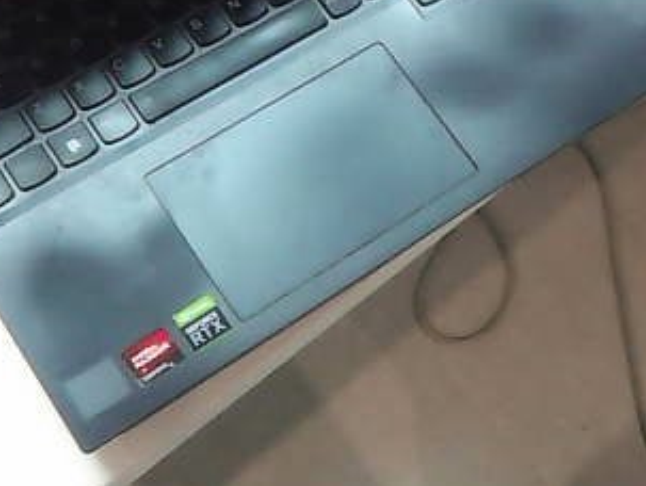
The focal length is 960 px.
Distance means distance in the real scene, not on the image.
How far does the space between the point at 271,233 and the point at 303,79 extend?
0.073 metres

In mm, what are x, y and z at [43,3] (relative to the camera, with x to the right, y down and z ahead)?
(-122, -106, 439)

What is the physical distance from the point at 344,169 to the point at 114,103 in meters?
0.102

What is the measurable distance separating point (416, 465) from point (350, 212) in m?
0.794

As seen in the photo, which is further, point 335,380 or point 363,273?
point 335,380

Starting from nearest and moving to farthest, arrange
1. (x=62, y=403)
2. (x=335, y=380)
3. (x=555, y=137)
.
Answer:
1. (x=62, y=403)
2. (x=555, y=137)
3. (x=335, y=380)

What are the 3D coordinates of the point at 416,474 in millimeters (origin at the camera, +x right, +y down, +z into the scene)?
(111, 274, 1140)

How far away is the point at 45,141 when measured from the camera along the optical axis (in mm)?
417

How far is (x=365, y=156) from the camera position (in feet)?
1.360

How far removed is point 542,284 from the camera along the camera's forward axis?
1.221 meters

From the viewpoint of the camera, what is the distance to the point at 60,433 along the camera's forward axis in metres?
0.394

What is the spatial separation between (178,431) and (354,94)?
16.2cm

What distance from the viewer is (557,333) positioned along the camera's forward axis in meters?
1.199

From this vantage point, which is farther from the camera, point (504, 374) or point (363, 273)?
point (504, 374)

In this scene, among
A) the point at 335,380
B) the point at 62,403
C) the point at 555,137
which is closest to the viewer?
the point at 62,403

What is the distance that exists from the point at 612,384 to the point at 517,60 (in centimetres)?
83.7

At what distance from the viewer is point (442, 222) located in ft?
1.329

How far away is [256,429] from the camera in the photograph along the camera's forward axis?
115.8cm

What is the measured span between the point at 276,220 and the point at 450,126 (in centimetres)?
8.7

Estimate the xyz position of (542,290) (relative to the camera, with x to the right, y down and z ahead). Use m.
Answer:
(0.280, 0.061, 1.218)

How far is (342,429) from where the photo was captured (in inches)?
45.58

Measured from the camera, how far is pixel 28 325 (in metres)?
0.391

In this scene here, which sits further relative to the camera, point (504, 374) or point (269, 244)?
point (504, 374)
